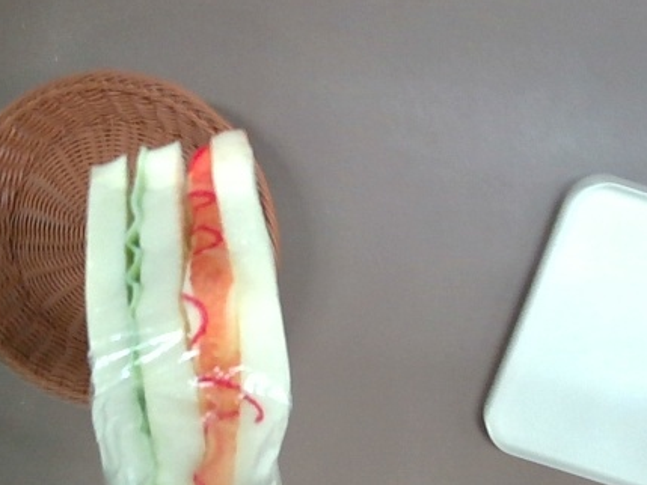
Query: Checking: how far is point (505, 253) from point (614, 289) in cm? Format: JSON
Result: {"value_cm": 10.2}
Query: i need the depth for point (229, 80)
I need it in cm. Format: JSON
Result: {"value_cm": 52.1}
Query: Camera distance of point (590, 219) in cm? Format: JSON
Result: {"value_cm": 54.2}
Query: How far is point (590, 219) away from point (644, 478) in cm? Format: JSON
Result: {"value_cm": 25.2}
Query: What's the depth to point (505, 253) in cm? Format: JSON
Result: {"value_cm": 54.7}
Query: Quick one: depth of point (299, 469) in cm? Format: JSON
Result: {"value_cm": 57.0}
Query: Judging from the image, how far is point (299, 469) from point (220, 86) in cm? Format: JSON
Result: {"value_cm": 37.2}
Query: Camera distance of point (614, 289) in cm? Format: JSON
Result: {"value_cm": 55.1}
